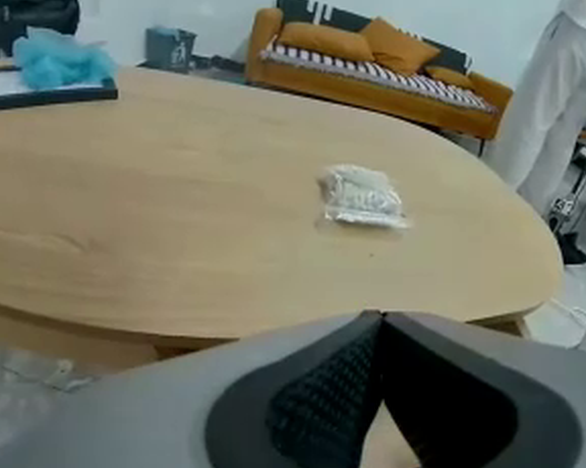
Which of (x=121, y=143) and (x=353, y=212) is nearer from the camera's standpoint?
(x=353, y=212)

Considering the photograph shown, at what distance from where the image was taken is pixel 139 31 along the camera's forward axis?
4.701 feet

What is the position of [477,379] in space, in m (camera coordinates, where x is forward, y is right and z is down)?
(0.066, 0.042, 0.038)

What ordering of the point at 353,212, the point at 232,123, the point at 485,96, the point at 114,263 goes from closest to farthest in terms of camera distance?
the point at 114,263 → the point at 353,212 → the point at 232,123 → the point at 485,96

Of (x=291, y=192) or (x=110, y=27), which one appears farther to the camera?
(x=110, y=27)

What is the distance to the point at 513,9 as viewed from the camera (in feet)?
5.287

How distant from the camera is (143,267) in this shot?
0.219m

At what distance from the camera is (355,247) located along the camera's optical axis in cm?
27.6

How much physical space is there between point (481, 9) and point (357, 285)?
8.653 feet

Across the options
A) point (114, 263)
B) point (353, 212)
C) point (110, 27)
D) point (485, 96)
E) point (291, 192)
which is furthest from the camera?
point (485, 96)

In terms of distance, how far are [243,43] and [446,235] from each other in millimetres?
2250

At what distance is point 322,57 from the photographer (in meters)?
1.512

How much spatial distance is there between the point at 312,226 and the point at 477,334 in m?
0.213

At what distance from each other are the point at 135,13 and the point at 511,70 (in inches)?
111.00

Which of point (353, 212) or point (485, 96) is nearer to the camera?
point (353, 212)

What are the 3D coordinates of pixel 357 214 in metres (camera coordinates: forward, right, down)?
(0.284, 0.059, -0.017)

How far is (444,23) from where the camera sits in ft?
5.855

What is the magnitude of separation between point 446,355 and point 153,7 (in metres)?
2.049

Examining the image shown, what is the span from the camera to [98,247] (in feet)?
0.730

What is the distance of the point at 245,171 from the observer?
0.335m

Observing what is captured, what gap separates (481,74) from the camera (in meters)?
2.016

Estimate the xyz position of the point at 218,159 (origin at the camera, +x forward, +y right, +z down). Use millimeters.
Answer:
(341, -84, -80)

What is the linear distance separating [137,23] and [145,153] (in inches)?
62.79
